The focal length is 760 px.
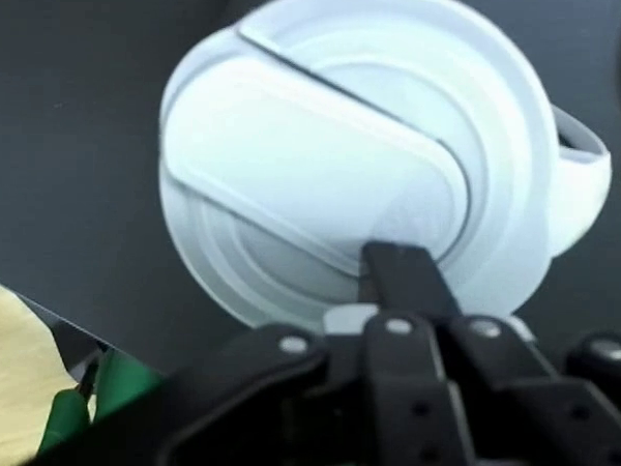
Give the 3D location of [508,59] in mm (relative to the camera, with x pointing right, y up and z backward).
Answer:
(41, 36, -160)

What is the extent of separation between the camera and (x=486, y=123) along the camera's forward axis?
0.539ft

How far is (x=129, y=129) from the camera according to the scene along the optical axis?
0.405 m

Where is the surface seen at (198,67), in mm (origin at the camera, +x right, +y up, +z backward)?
(-24, 35, -158)

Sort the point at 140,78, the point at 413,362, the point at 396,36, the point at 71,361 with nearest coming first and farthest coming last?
the point at 413,362 < the point at 396,36 < the point at 140,78 < the point at 71,361

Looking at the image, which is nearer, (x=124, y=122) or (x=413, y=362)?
(x=413, y=362)

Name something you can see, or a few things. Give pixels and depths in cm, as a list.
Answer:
- light grey lid [497,93]: 16.2 cm

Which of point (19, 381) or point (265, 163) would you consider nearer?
point (265, 163)

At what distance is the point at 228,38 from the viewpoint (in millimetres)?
158

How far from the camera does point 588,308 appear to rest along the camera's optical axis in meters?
0.455

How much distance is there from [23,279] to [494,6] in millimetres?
301

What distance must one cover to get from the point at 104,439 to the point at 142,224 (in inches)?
13.38

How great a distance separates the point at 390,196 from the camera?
0.553 feet

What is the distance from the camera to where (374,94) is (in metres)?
0.162

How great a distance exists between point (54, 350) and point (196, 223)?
4.093 feet

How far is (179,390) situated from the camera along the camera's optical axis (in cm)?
10.7

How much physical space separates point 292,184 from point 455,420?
8.1cm

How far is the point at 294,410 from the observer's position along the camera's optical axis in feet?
0.394
